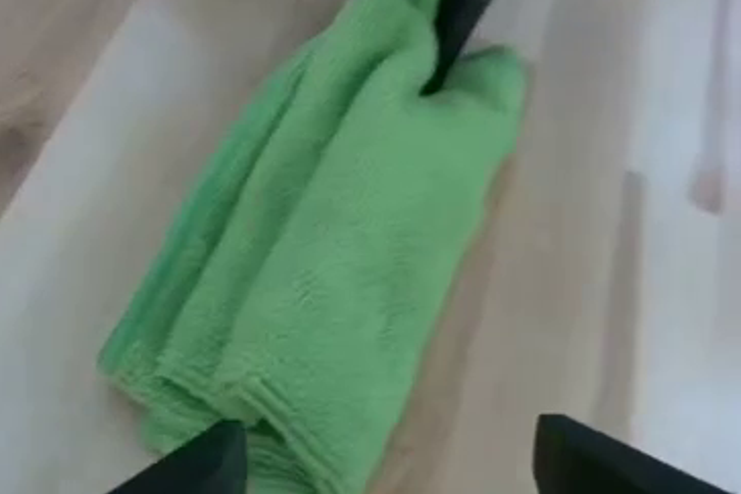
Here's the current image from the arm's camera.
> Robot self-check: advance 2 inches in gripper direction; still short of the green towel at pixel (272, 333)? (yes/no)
no
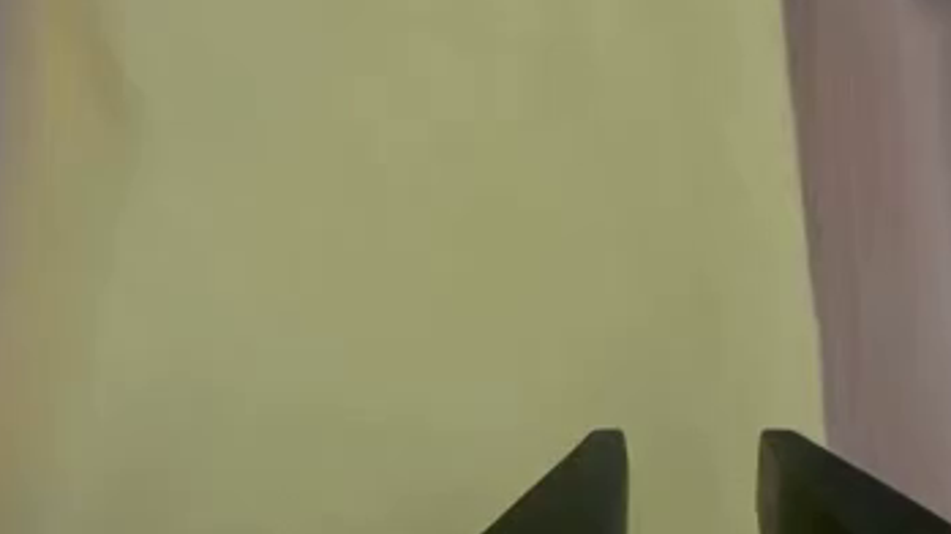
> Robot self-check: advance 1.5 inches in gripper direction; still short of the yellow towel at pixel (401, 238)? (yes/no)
yes
